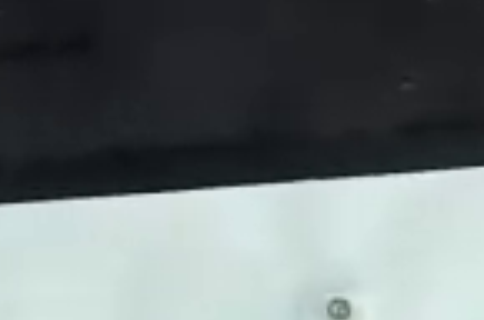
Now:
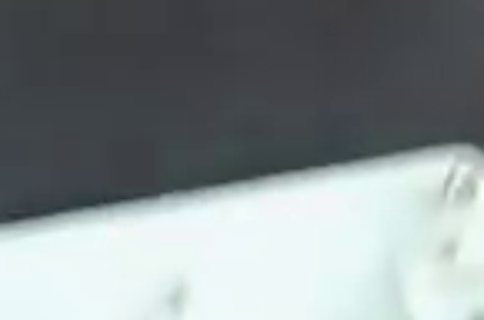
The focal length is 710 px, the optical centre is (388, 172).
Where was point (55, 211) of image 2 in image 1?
[166, 172]
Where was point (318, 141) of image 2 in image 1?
out of view
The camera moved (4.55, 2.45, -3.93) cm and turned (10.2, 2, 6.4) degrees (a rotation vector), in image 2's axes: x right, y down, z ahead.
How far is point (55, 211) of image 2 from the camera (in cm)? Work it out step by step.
Match in image 1: (166, 172)
Lens distortion: too large to triangulate
Depth by eye ≈ 20.6 cm
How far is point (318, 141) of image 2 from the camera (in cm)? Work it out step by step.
Match in image 1: out of view, so can't triangulate
Depth by eye ≈ 21.6 cm
